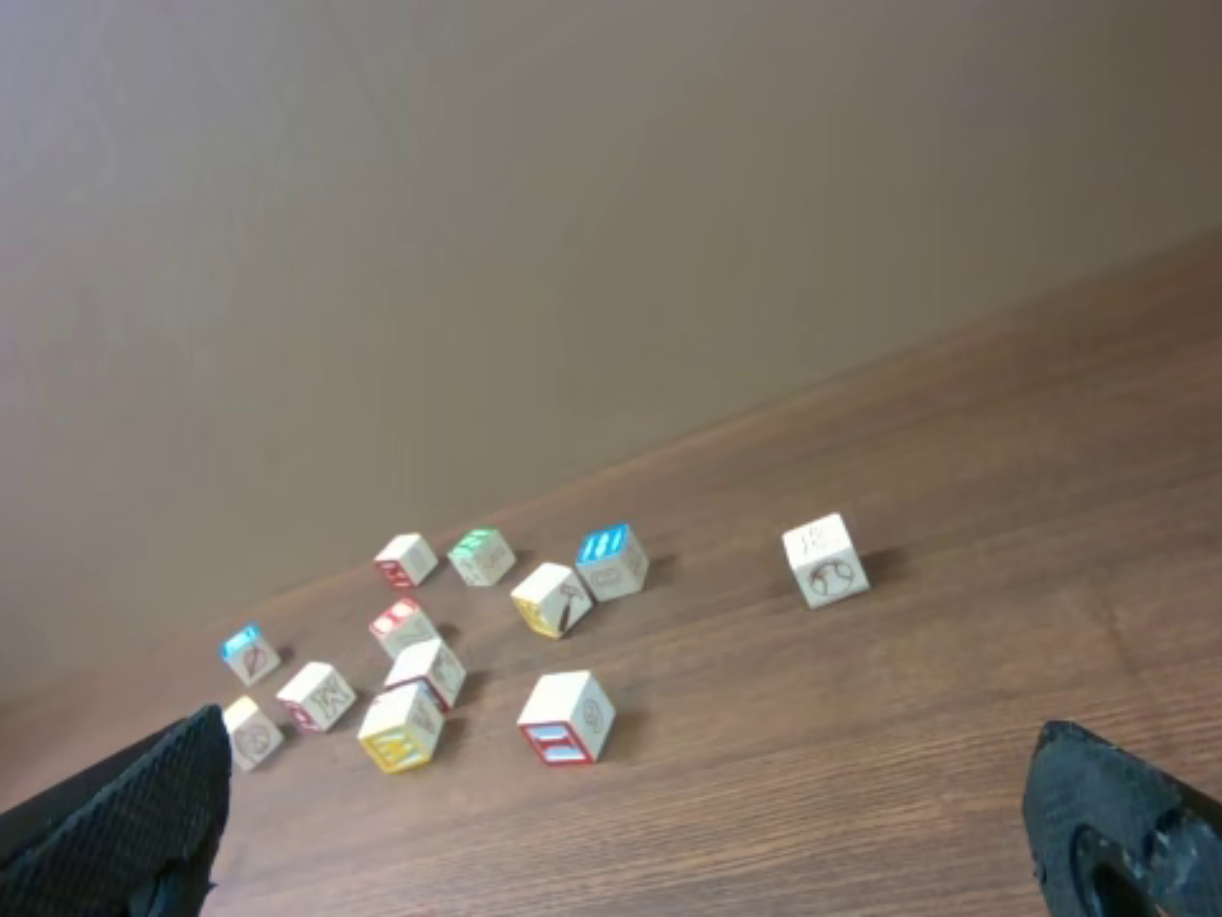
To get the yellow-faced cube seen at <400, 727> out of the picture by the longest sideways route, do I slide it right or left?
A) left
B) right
B) right
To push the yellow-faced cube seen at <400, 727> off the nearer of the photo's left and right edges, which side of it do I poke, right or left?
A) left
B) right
B) right
